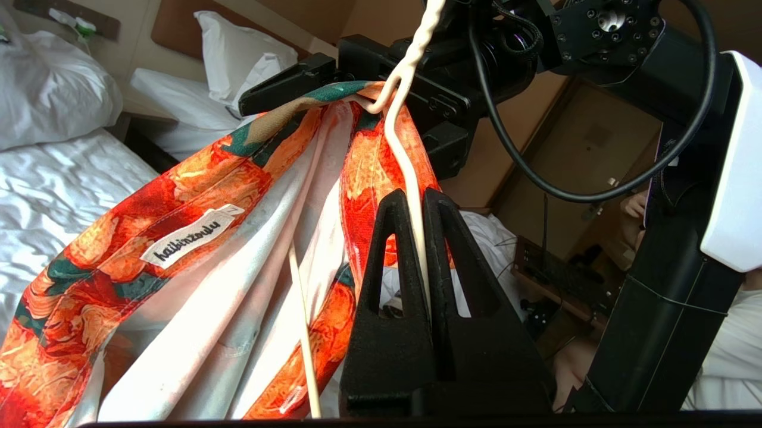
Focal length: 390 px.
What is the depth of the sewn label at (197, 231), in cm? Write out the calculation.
Physical size ≈ 5.2 cm
Edges: (149, 262), (238, 207)
Apparent size = √((238 − 149)² + (262 − 207)²) = 105 px
Distance = focal length × physical size ÷ apparent size = 390 × 5.2 ÷ 105 = 19.3 cm
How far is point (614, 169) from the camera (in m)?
4.148
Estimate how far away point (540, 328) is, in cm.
128.7
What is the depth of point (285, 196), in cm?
18.9
